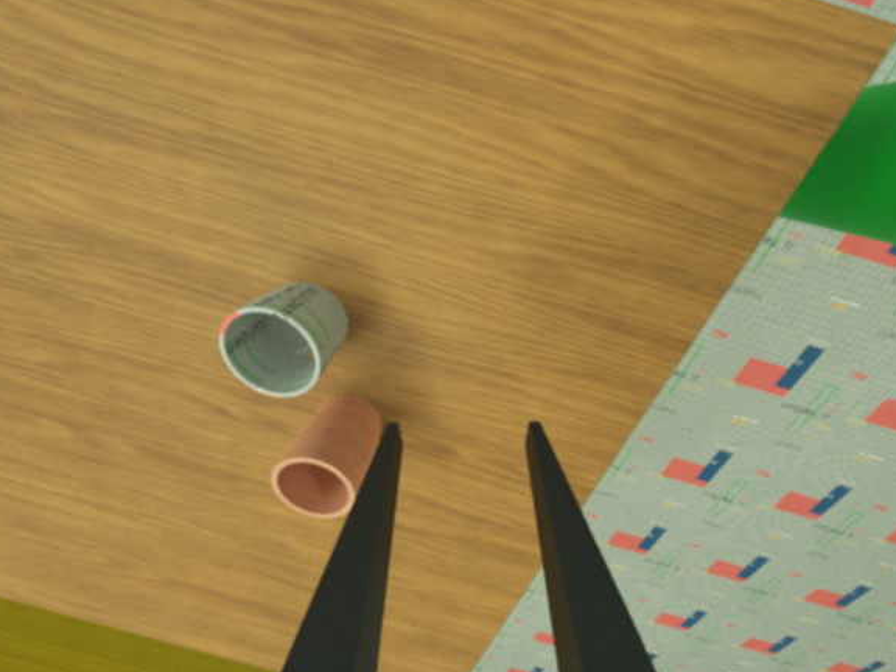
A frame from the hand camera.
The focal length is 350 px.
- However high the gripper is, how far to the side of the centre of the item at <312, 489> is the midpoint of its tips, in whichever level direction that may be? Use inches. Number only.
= 4
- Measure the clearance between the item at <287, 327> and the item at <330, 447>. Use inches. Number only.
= 1
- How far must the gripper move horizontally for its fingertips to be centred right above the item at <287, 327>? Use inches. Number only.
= 3
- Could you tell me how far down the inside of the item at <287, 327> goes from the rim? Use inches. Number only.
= 1
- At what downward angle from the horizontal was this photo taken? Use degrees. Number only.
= 61
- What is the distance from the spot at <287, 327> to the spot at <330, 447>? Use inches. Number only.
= 2
